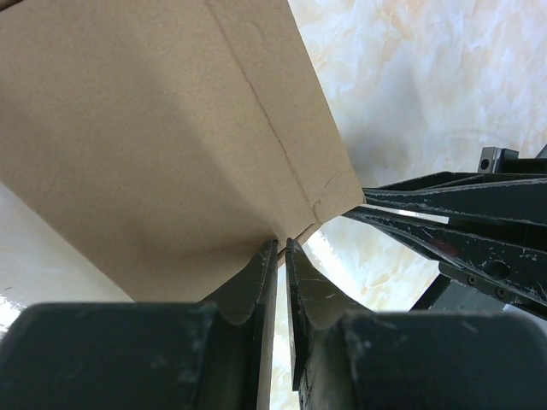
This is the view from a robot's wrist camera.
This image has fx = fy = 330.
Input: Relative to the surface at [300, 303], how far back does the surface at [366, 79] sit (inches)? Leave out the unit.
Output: 4.2
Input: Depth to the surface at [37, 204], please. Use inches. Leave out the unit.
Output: 4.6
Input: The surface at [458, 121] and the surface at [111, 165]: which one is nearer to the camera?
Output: surface at [111, 165]
